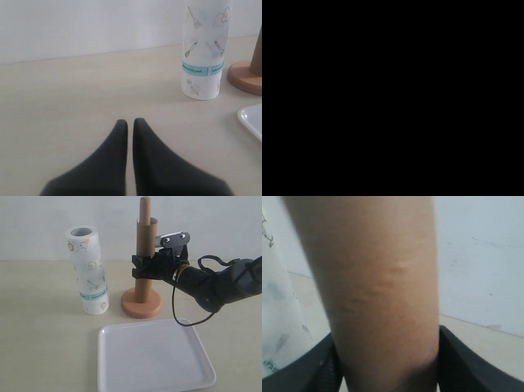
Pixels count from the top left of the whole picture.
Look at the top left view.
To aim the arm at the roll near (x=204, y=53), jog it 13.3 cm to the right and 0.4 cm up.
